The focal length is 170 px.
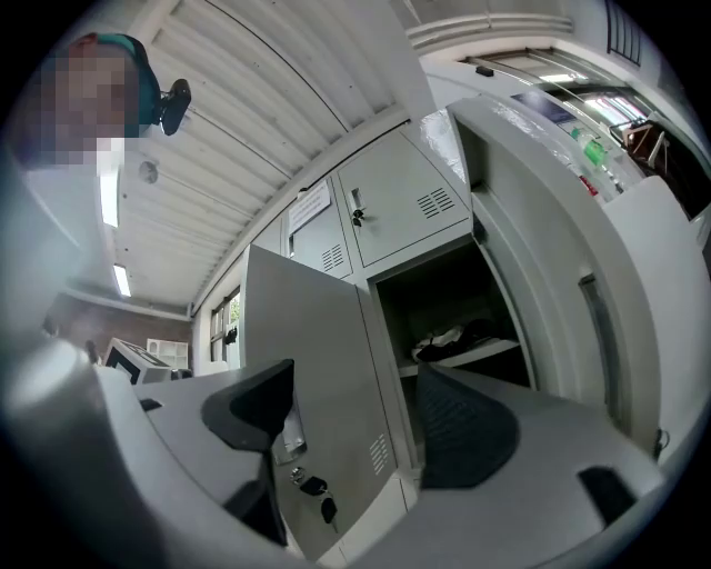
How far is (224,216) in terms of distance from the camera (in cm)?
165.8

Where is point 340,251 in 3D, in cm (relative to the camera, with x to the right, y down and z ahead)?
(-4.1, -7.9, 44.7)

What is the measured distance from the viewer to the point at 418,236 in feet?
1.115

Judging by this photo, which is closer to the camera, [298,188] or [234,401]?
[234,401]

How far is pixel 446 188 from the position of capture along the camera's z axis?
32.6 centimetres

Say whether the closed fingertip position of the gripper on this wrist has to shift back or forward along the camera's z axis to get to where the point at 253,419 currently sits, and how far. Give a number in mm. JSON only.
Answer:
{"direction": "back", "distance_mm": 57}

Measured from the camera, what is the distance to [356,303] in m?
0.361

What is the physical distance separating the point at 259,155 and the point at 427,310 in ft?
6.012

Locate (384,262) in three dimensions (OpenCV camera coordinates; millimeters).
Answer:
(65, -41, 368)

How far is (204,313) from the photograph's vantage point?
2.981 metres

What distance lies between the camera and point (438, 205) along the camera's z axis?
1.079 ft

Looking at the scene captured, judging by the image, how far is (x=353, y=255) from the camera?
41.9 cm

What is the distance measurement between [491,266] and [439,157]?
31.1 cm

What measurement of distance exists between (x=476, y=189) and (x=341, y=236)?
350mm

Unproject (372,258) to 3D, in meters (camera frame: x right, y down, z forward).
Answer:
(0.040, -0.053, 0.388)

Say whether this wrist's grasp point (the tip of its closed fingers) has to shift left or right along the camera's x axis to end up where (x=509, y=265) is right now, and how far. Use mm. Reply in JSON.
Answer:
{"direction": "right", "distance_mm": 215}

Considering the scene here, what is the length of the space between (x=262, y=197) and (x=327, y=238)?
1694 mm

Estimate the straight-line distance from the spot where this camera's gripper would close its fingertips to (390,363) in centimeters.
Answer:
24.6

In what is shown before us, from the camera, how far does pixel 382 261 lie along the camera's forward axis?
37.1cm

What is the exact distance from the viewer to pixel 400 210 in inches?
14.86

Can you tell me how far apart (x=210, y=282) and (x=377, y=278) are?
10.952 feet

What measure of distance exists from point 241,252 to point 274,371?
2498mm

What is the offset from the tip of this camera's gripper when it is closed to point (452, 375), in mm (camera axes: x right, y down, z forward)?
(51, -11, -43)

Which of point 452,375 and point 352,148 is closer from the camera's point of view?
point 452,375

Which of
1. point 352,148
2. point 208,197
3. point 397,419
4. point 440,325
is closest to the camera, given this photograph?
point 397,419

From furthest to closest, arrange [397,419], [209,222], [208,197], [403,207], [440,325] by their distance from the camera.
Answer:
1. [209,222]
2. [208,197]
3. [440,325]
4. [403,207]
5. [397,419]

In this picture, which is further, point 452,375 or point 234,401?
point 452,375
